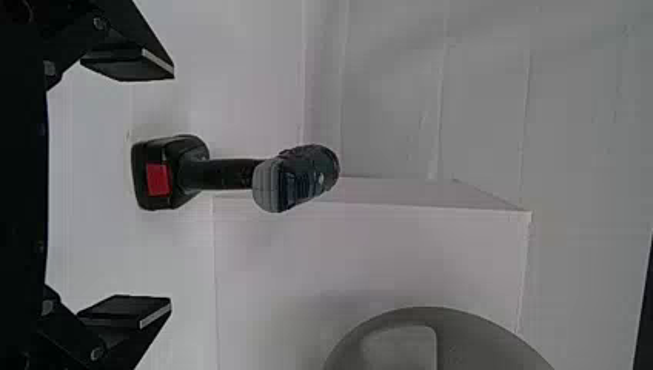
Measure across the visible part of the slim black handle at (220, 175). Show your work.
Physical size ≈ 2.5 cm
Opposite edges: (220, 161), (220, 188)
Apparent size = 188 - 161 = 27 px
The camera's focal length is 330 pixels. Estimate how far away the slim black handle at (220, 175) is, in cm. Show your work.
Distance from the camera = focal length * physical size / apparent size = 330 * 2.5 / 27 = 30.6 cm
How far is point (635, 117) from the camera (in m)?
0.893
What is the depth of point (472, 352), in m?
0.332
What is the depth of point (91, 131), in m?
0.253
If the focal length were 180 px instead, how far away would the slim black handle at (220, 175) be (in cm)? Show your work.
Distance from the camera = focal length * physical size / apparent size = 180 * 2.5 / 27 = 16.7 cm
